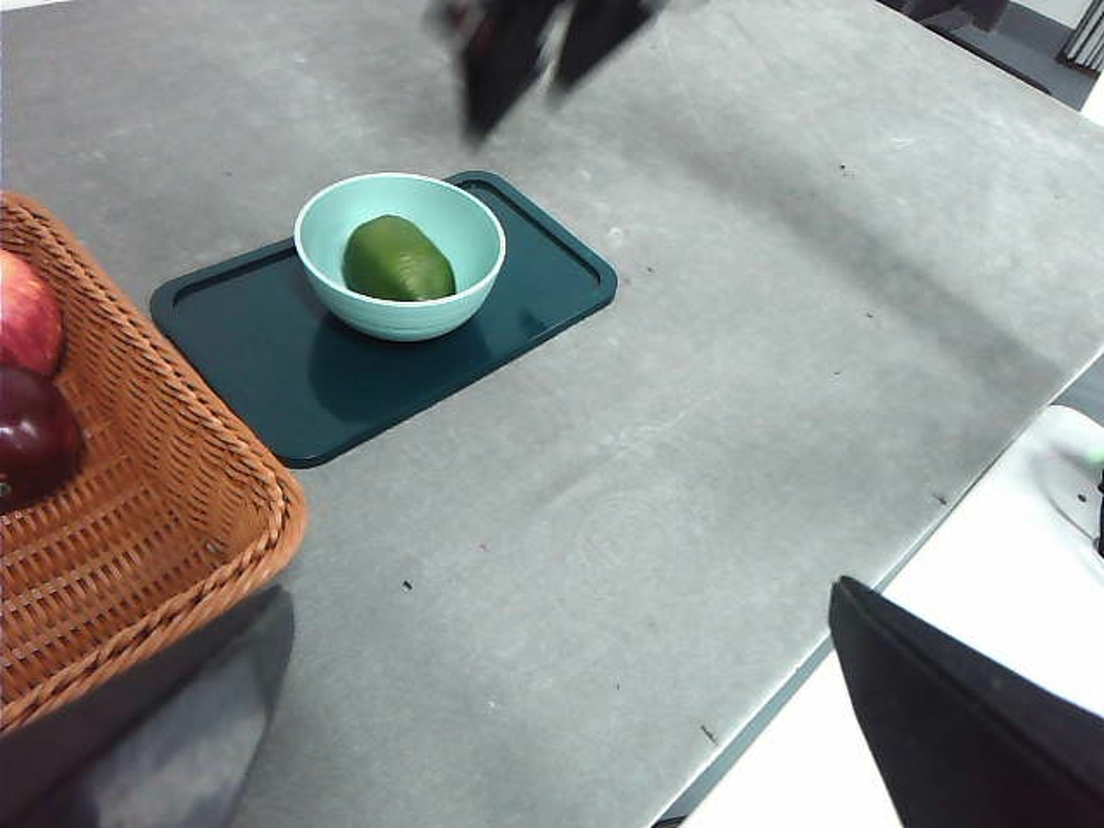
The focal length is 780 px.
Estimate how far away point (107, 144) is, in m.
0.56
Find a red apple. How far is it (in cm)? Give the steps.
Pixel: (40, 432)
Edge pixels: (40, 375), (40, 495)
Size in pixels = 495 - 375 = 120 px
Real size ~ 5.4 cm
Distance from the camera = focal length * real size / size in pixels = 780 * 5.4 / 120 = 35.1 cm
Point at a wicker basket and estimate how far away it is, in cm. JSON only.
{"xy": [181, 516], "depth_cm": 37.5}
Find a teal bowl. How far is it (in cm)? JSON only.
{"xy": [457, 223], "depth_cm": 49.8}
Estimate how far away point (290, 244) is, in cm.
51.4
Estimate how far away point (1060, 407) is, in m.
0.54
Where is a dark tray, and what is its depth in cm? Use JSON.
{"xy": [313, 383], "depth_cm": 44.7}
